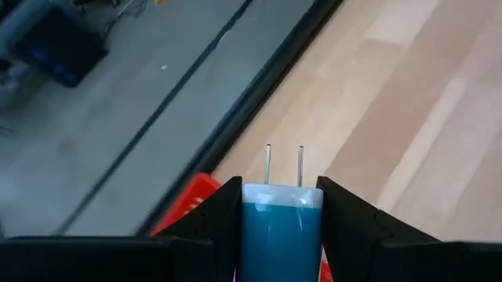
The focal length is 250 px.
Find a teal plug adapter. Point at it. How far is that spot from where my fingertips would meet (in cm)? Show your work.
Where the fingertips would meet: pixel (276, 188), depth ≈ 11.0 cm
Teal plug adapter: pixel (281, 235), depth ≈ 7.8 cm
Forward = object depth − fingertip depth = 7.8 − 11.0 = -3.2 cm
Right of the fingertips ≈ -0.2 cm
Down from the fingertips ≈ 0.9 cm
Distance = √(forward² + right² + down²) = √((-3.2)² + (-0.2)² + 0.9²) = 3.3 cm
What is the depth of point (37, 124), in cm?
214.9
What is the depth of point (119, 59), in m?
2.161
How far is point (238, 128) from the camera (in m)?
0.273
